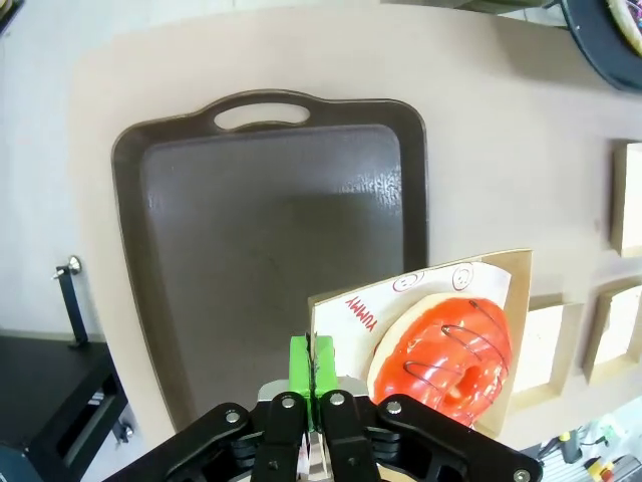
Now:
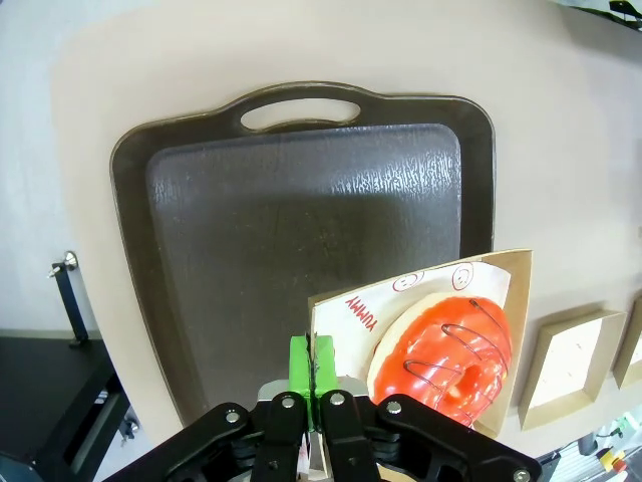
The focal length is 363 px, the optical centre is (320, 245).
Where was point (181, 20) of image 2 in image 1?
[171, 42]
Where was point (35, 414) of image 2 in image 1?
[31, 406]
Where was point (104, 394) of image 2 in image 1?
[100, 395]
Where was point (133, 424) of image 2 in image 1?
[128, 428]
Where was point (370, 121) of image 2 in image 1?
[319, 122]
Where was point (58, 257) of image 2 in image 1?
[62, 261]
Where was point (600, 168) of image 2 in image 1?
[546, 163]
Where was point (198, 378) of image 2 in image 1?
[174, 345]
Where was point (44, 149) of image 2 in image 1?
[53, 157]
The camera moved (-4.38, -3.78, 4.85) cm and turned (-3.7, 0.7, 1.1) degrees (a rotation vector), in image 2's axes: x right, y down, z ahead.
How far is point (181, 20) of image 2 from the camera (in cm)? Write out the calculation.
Match in image 1: (171, 42)
Lens distortion: too large to triangulate
Depth ≈ 22.8 cm
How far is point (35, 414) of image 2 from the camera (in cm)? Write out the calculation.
Match in image 1: (31, 406)
Lens distortion: too large to triangulate
Depth ≈ 74.6 cm
